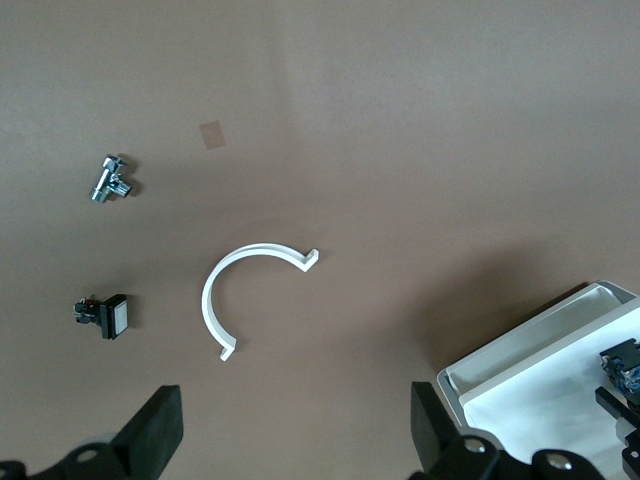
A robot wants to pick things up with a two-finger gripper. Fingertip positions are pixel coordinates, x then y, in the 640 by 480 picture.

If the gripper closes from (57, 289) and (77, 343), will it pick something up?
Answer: No

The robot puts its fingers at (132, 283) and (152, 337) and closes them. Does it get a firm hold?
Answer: No

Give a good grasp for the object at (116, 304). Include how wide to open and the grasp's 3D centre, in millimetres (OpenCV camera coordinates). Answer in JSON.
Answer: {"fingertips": [[105, 286], [120, 340]], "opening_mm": 80, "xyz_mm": [-276, 92, 506]}

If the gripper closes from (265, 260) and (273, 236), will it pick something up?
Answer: Yes

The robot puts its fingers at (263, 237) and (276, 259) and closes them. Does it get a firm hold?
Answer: No

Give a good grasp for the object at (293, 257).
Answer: [[210, 259], [229, 273]]

